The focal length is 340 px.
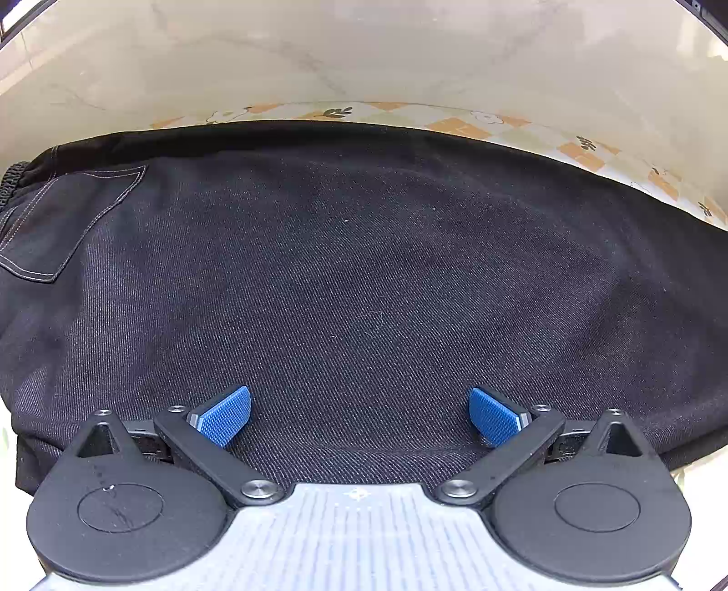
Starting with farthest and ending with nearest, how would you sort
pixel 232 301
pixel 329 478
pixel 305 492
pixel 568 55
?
pixel 568 55, pixel 232 301, pixel 329 478, pixel 305 492

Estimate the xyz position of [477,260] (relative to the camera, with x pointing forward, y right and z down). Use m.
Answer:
(0.180, 0.062, -0.026)

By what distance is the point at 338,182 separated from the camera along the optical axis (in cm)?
23.7

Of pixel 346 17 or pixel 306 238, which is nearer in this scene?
pixel 306 238

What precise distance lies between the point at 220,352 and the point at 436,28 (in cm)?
40.9

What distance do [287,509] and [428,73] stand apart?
0.453 m

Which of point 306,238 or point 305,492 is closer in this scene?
point 305,492

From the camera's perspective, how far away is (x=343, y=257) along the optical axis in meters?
0.179

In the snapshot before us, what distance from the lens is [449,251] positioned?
0.182m

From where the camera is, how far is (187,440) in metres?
0.071

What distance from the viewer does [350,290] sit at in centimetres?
16.7

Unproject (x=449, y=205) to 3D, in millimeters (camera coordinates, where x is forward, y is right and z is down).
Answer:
(212, 55, -67)

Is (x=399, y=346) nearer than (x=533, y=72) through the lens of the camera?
Yes

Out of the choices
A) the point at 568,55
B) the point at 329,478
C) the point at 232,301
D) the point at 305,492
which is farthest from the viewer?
the point at 568,55

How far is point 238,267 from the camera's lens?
181 mm

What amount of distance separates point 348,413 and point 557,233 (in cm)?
17.5

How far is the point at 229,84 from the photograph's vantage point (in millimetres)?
377

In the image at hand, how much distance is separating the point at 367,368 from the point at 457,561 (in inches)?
4.20

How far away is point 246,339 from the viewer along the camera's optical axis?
0.492ft

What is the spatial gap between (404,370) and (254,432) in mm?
68

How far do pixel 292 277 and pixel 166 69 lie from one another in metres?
0.445

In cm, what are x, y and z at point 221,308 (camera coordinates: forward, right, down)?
(15.9, -7.3, 0.1)

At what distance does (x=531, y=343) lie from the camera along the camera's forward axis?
151 millimetres
